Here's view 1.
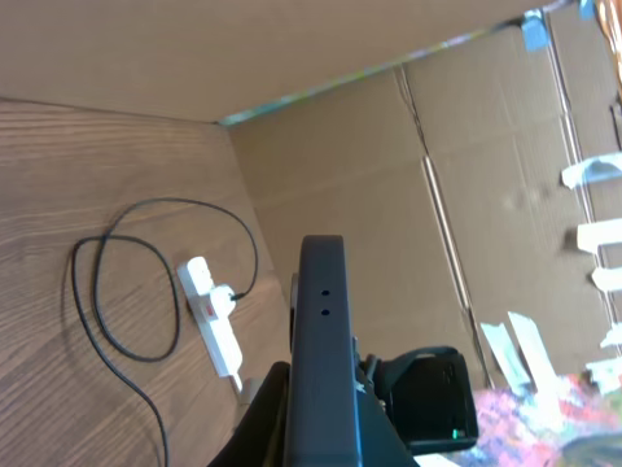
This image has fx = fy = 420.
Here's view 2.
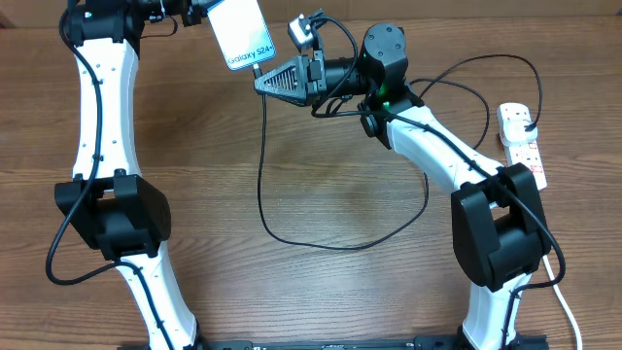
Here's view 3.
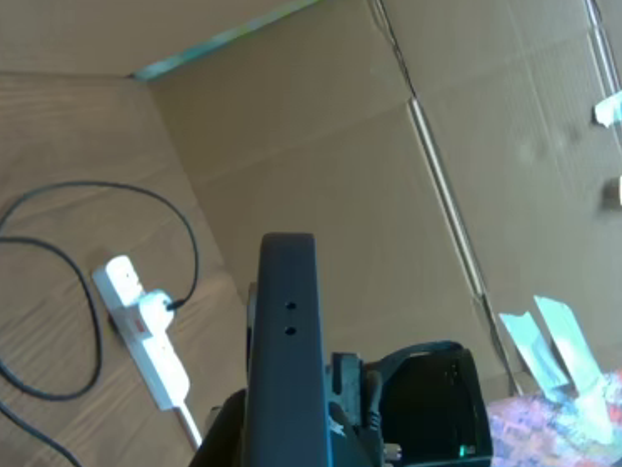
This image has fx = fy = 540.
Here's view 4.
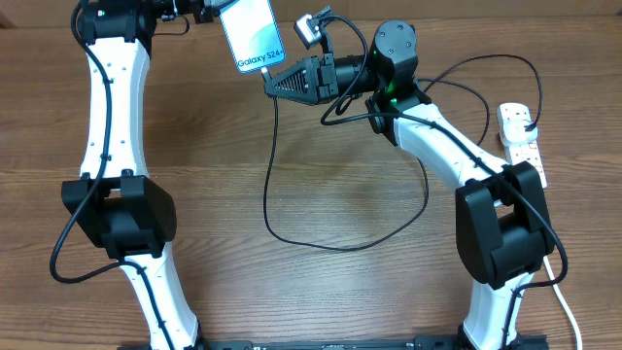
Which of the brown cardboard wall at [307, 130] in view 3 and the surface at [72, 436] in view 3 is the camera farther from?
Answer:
The brown cardboard wall at [307, 130] in view 3
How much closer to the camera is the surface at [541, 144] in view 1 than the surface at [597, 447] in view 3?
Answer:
0.167 meters
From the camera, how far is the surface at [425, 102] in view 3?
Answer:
0.951 meters
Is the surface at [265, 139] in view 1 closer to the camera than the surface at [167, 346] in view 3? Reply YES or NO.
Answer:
NO
